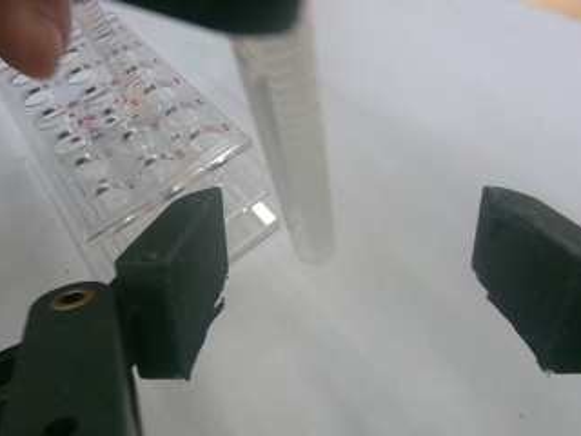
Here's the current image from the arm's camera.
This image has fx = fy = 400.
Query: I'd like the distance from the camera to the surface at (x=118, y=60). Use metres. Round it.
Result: 0.23 metres
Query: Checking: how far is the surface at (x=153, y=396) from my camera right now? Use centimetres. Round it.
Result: 19 centimetres
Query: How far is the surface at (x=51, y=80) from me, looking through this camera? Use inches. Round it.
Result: 9 inches
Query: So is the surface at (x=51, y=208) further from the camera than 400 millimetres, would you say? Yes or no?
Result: no
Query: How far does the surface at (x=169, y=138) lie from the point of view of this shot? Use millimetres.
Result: 185 millimetres
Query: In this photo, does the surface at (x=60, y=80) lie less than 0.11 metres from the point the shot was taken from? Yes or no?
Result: no
